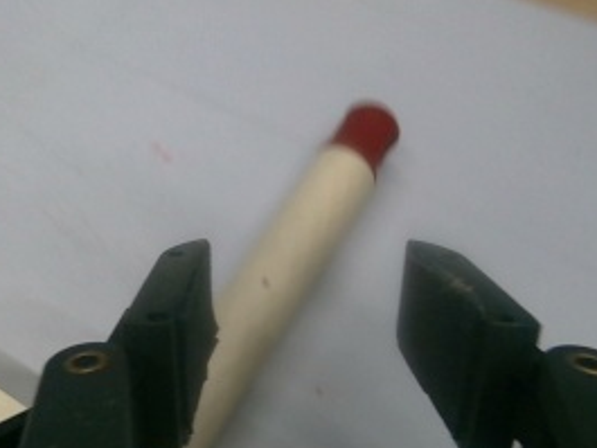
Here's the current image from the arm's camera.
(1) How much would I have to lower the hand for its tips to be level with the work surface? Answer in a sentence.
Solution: The tips are 0.048m up.
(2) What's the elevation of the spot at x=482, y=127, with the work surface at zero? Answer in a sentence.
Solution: Its height is 0.000m.
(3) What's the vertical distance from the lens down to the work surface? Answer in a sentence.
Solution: It's 0.148m up.
